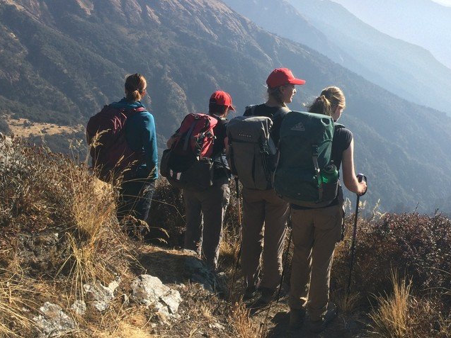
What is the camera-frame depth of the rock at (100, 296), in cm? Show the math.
Edges: (82, 286), (119, 286)
True size across the line of sight ≈ 23.7 cm
Size in pixels = 119 - 82 = 37 px
Focal length ≈ 370 px
Distance = focal length × true size / size in pixels = 370 × 23.7 / 37 = 237.0 cm
